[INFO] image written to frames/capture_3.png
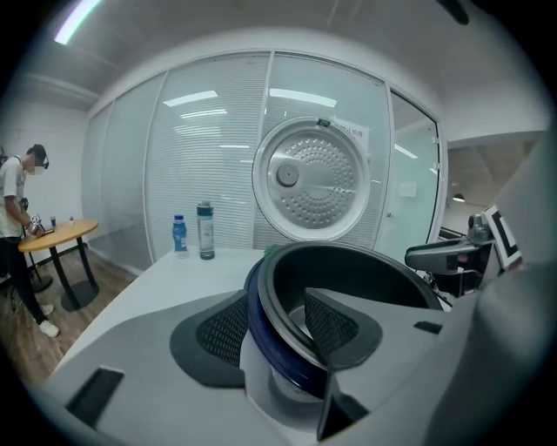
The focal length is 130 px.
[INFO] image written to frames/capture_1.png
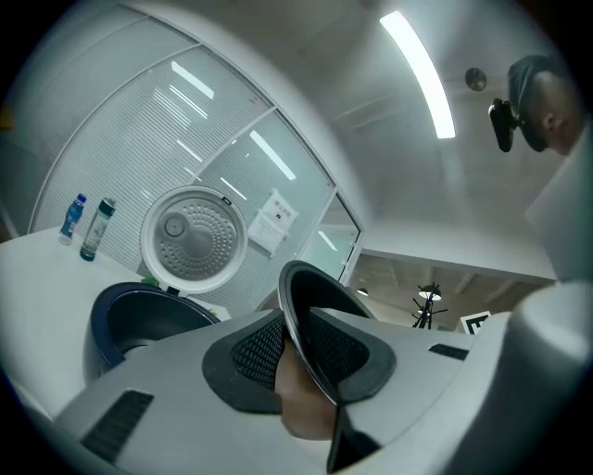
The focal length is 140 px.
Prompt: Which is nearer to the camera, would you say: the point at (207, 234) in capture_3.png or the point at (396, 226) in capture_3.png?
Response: point at (207, 234) in capture_3.png

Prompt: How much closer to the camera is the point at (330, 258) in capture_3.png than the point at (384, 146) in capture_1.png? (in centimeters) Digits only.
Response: 147.9

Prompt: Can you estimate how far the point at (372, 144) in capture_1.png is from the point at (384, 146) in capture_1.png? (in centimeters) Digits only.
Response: 19.9

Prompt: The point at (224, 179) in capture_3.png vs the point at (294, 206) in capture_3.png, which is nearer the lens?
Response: point at (294, 206) in capture_3.png

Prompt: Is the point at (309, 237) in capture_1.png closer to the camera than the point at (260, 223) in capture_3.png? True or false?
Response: False.

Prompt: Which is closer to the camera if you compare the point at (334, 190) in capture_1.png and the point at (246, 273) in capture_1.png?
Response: point at (246, 273) in capture_1.png

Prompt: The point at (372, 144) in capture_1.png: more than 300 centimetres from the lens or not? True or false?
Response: False.

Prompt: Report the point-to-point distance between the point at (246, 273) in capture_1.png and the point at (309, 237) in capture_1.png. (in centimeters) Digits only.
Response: 71.6

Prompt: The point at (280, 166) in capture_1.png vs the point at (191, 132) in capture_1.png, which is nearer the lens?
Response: point at (191, 132) in capture_1.png

